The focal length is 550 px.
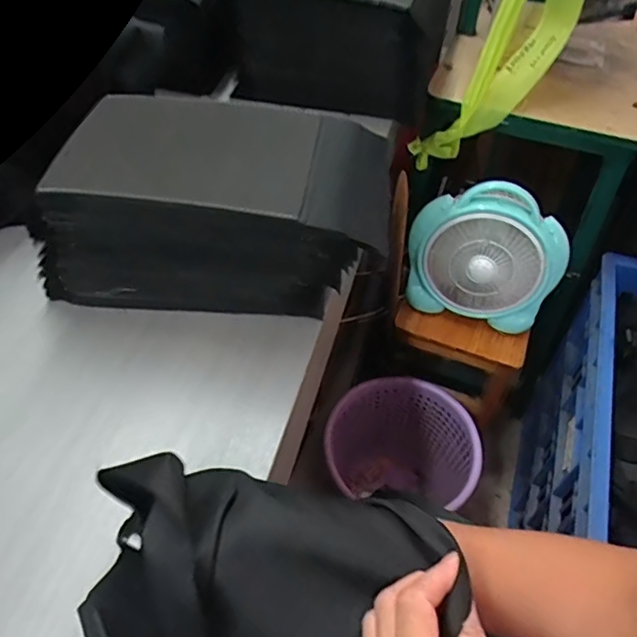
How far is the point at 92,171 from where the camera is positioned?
477 mm

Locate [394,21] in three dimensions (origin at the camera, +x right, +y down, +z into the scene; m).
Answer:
(0.093, -0.363, 0.677)

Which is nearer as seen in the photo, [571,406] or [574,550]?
[574,550]

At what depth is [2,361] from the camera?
52.0cm

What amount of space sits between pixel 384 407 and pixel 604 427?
0.430 metres

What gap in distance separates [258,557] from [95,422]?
0.234 metres

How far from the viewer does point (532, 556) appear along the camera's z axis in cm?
37.0

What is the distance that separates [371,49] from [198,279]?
0.417m

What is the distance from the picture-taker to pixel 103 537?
434mm

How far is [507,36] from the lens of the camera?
2.496ft

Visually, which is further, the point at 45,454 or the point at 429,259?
the point at 429,259

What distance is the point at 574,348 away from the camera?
42.05 inches

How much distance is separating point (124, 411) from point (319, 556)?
9.93 inches

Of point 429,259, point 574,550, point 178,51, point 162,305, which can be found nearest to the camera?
point 574,550

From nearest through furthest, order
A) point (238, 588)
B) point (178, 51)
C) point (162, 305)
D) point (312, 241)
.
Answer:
point (238, 588)
point (312, 241)
point (162, 305)
point (178, 51)

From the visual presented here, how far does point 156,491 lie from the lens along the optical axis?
0.338 meters

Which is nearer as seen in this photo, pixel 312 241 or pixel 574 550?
pixel 574 550

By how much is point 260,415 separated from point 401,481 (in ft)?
2.526

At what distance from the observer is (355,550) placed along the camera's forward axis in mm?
339

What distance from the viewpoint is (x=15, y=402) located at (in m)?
0.498

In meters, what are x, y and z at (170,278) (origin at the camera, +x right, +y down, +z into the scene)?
(-0.140, -0.038, 0.524)

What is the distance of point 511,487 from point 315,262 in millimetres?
912

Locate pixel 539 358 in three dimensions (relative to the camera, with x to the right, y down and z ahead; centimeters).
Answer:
(46.6, 8.4, 116.7)
